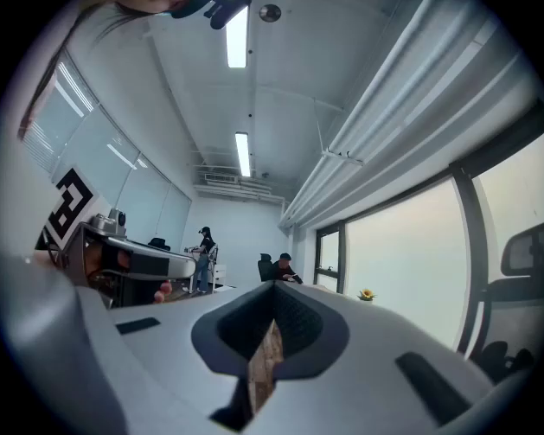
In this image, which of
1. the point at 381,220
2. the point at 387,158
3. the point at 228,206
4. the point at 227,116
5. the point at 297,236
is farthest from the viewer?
the point at 228,206

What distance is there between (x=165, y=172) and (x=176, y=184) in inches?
19.80

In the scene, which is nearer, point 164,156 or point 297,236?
point 164,156

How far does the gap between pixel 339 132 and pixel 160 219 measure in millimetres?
3476

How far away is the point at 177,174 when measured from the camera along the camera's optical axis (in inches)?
109.71

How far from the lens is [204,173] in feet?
11.098

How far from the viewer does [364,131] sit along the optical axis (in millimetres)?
796

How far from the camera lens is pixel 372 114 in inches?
24.57

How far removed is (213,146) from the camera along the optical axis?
9.523ft

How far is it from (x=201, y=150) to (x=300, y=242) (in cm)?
354.0

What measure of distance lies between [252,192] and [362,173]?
9.578 ft

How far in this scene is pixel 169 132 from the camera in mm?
2126

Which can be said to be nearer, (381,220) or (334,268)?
(381,220)

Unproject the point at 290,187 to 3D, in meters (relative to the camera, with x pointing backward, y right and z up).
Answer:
(-3.847, 0.544, 0.910)

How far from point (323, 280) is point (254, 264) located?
6.528 ft

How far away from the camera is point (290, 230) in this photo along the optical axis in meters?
3.652

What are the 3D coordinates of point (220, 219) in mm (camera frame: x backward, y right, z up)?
(-3848, -1581, -53)

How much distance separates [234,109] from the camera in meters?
1.968

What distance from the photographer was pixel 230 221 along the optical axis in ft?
12.691

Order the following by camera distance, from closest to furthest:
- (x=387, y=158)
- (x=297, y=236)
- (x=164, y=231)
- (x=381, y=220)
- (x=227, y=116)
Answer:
(x=387, y=158)
(x=381, y=220)
(x=227, y=116)
(x=164, y=231)
(x=297, y=236)

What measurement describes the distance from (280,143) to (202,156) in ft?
7.268

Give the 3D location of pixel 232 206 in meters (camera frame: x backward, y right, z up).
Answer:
(-4.015, -1.249, 0.352)

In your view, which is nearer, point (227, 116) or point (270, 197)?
point (227, 116)
